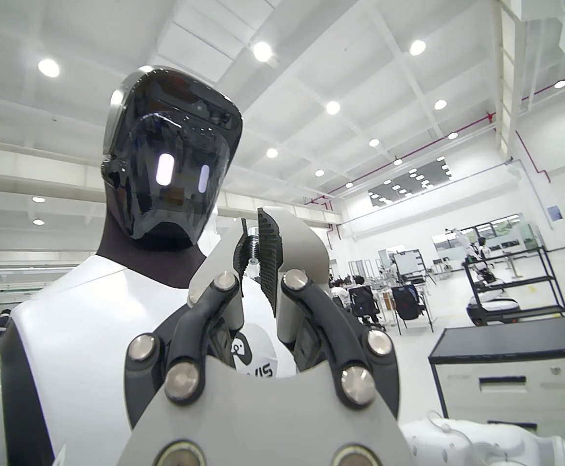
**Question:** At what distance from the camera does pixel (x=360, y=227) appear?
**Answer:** 7.43 m

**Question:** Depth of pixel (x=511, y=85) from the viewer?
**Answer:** 4.28 m

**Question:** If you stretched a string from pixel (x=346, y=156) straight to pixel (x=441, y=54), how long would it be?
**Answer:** 3.03 m

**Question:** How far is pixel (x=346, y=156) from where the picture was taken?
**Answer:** 6.69 m

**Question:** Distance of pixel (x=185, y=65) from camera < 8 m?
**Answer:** yes

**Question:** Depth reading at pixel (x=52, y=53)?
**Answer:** 3.12 m

